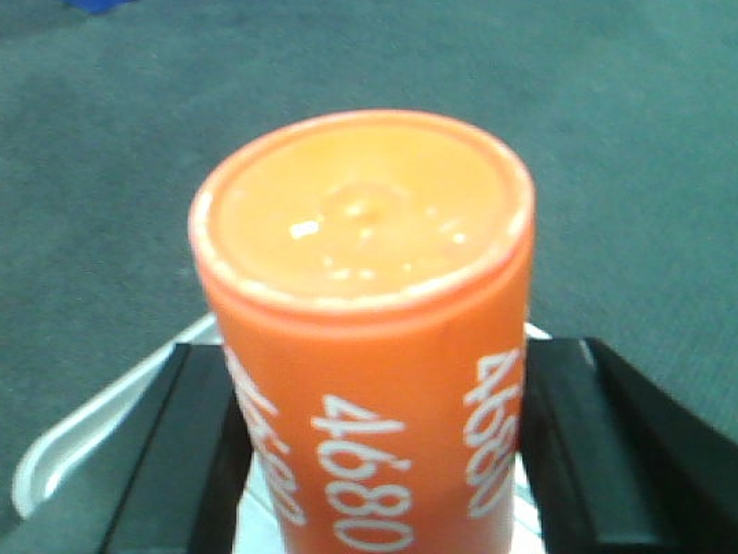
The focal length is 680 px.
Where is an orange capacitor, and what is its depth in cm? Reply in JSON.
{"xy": [364, 307], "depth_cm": 6.9}
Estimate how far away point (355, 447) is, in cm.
8.1
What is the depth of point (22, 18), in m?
0.426
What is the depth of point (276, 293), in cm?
7.3
